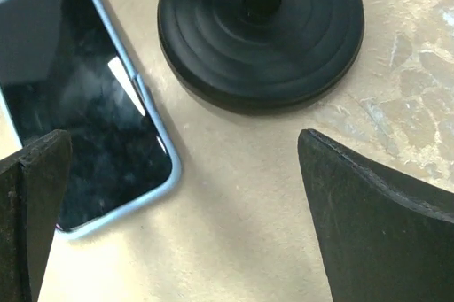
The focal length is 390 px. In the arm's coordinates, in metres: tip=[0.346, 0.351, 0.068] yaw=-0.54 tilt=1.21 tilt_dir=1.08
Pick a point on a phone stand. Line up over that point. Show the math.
Phone stand: at (260, 11)
Going straight down, the gripper lands at: (197, 160)
Gap right in the picture ≈ 0.035 m
Gap up in the picture ≈ 0.076 m
Picture right, in the arm's axes = (cos(yaw), sin(yaw)) = (cos(-0.54), sin(-0.54)) = (0.858, -0.514)
Picture up, in the arm's axes = (-sin(yaw), cos(yaw)) = (0.514, 0.858)
Move = gap right × picture right + gap up × picture up = 0.035 × (0.858, -0.514) + 0.076 × (0.514, 0.858) = (0.069, 0.047) m
New position = tip + move = (0.346, 0.351) + (0.069, 0.047) = (0.415, 0.398) m
Distance to move = √(0.069² + 0.047²) = 0.083 m
Lined up before moving (within 0.02 m)? 0.083 ≥ 0.02, so no
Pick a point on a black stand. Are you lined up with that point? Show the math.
Black stand: at (260, 34)
Going straight down, the gripper lands at: (197, 160)
Gap right in the picture ≈ 0.035 m
Gap up in the picture ≈ 0.064 m
Picture right, in the arm's axes = (cos(yaw), sin(yaw)) = (cos(-0.54), sin(-0.54)) = (0.858, -0.514)
Picture up, in the arm's axes = (-sin(yaw), cos(yaw)) = (0.514, 0.858)
Move = gap right × picture right + gap up × picture up = 0.035 × (0.858, -0.514) + 0.064 × (0.514, 0.858) = (0.063, 0.037) m
New position = tip + move = (0.346, 0.351) + (0.063, 0.037) = (0.409, 0.388) m
Distance to move = √(0.063² + 0.037²) = 0.073 m
Lined up (within 0.02 m)? 0.073 ≥ 0.02, so no
